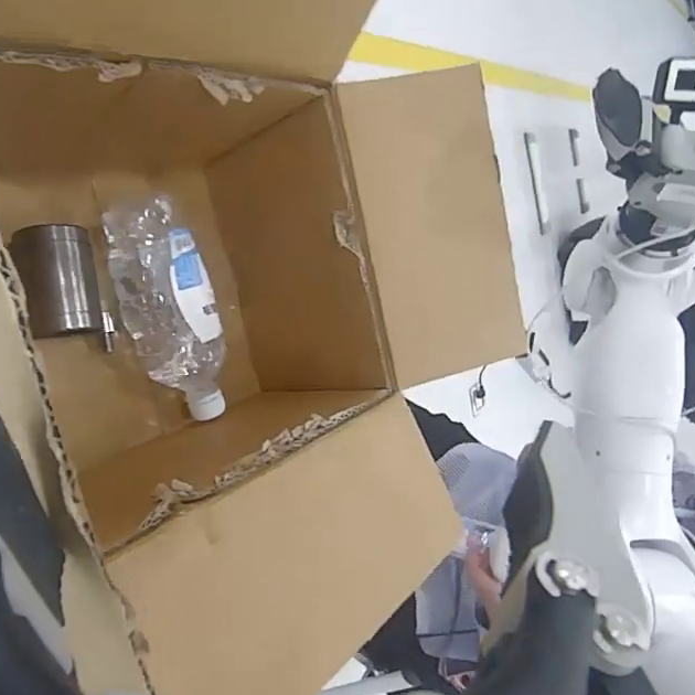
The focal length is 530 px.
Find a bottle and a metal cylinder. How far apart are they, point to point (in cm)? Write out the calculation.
Bottle: pixel (171, 319), depth ≈ 38.0 cm
Metal cylinder: pixel (53, 258), depth ≈ 34.8 cm
Difference in the image plane ≈ 8.1 cm
Depth difference = 38.0 − 34.8 = 3.2 cm
Total distance = √(difference in the image plane² + depth difference²) = √(8.1² + 3.2²) = 8.7 cm
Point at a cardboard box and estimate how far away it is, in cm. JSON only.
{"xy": [14, 3], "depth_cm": 20.9}
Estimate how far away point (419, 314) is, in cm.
38.7
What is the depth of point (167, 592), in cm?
25.3
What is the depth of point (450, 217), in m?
0.382
